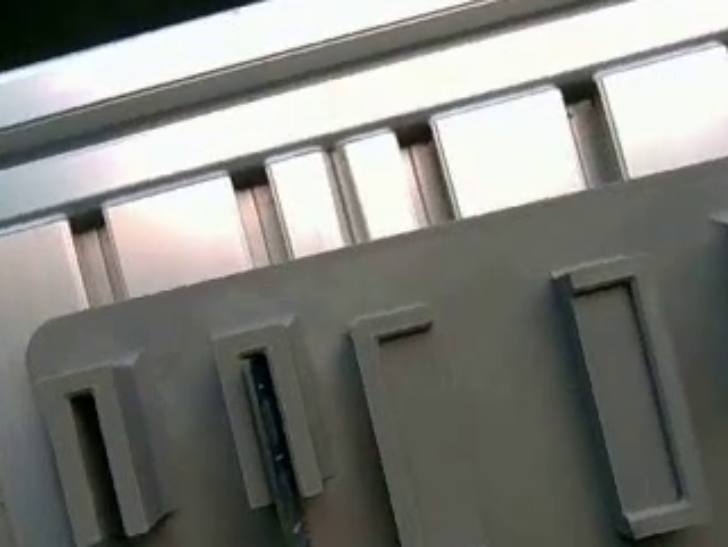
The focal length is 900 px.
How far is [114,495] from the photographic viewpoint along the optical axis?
0.181 metres

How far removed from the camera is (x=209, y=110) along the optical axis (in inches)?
8.45

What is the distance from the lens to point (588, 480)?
204 mm

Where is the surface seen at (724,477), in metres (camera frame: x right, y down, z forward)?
(0.080, 0.046, 0.206)

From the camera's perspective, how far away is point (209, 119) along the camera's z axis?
213 millimetres

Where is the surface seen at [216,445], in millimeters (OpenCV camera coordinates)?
(-33, 39, 199)

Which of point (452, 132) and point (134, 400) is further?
point (452, 132)

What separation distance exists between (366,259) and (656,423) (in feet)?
0.234

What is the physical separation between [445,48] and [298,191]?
48mm

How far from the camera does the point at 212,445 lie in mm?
199

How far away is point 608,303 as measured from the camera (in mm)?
199

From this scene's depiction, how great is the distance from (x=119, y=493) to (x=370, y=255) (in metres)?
0.077

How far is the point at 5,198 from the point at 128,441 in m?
0.072

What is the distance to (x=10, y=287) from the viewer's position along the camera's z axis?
0.672 ft

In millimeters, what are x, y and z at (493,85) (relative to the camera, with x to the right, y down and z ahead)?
(29, -43, 219)

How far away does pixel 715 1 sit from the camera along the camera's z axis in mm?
226

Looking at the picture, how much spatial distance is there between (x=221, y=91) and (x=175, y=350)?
0.062 meters

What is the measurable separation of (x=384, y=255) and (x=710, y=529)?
9.5 cm

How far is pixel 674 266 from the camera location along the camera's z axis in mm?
211
